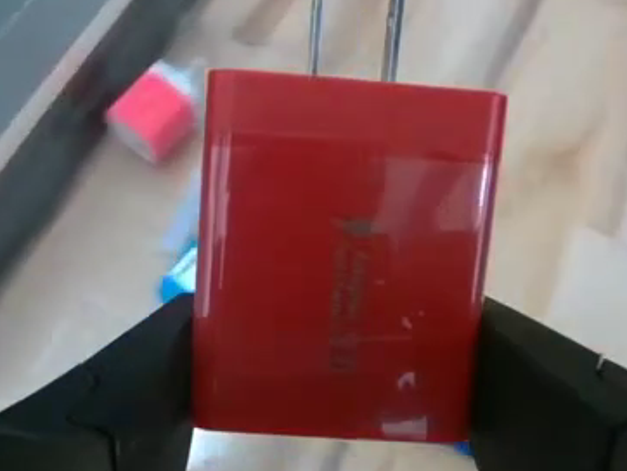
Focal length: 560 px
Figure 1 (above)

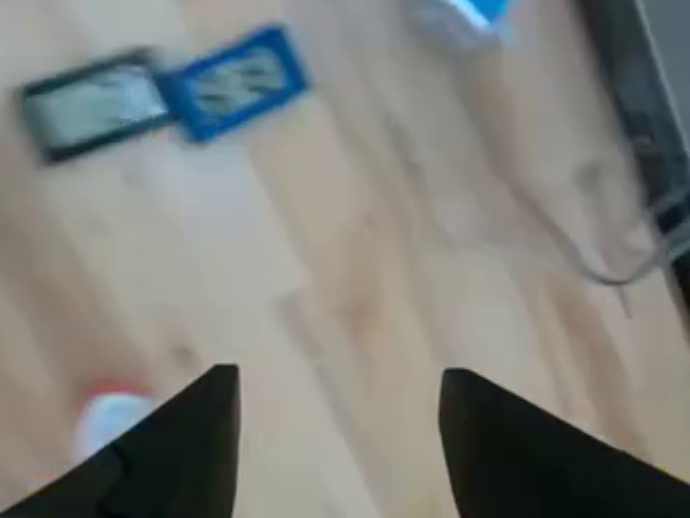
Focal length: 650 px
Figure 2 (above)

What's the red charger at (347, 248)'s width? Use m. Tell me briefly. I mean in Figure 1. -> Approximately 0.043 m.
